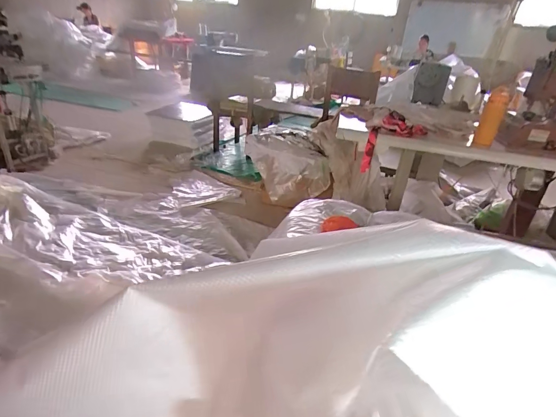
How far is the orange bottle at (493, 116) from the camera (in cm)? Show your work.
Edges: (503, 86), (479, 146)
Physical size ≈ 22.6 cm
Size in the image = √((503 − 479)² + (146 − 86)²) = 65 px
Focal length ≈ 340 px
Distance from the camera = focal length × physical size ÷ size in the image = 340 × 22.6 ÷ 65 = 118.2 cm
